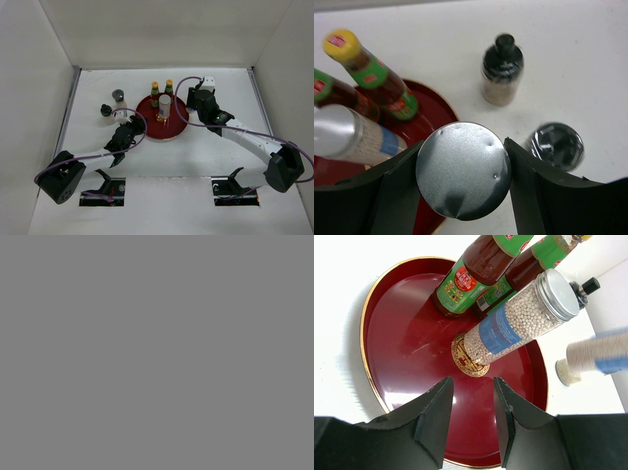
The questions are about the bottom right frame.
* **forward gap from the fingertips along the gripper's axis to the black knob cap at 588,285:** 10.5 inches
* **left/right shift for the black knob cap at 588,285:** 8.3 inches right
